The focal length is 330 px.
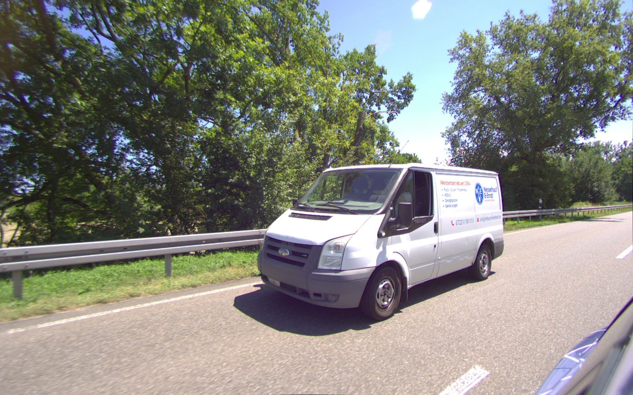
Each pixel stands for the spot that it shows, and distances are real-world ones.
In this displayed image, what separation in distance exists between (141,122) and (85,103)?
1749 millimetres

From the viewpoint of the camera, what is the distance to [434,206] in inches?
205

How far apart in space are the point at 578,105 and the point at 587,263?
2316cm

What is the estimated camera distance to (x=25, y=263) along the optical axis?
4536 mm

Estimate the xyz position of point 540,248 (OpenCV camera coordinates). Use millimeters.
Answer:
(6349, 1472, 9102)

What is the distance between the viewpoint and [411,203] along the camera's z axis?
511 centimetres

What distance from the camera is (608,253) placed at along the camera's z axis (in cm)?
830

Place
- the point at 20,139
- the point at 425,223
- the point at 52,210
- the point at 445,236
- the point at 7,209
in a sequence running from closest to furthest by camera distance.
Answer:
the point at 425,223, the point at 445,236, the point at 7,209, the point at 20,139, the point at 52,210

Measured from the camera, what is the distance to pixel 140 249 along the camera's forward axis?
5518mm

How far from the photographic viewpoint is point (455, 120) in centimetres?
3389

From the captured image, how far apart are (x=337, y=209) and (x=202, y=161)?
271 inches

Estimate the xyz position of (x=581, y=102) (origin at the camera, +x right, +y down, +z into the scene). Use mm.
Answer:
(19897, -6473, 24197)

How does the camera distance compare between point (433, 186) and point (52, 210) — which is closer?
point (433, 186)

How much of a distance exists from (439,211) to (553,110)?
23.2 m

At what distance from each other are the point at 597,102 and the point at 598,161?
32856 millimetres

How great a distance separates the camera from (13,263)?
14.7ft

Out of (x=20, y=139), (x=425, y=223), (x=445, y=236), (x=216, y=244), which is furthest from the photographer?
(x=20, y=139)

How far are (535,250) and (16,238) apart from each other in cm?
1500

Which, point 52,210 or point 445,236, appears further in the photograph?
point 52,210

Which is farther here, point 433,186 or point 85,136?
point 85,136

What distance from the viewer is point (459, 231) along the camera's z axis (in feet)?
16.9

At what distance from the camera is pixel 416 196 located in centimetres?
495

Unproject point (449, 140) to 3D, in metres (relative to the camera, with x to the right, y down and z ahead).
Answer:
(14.31, -5.41, 34.23)
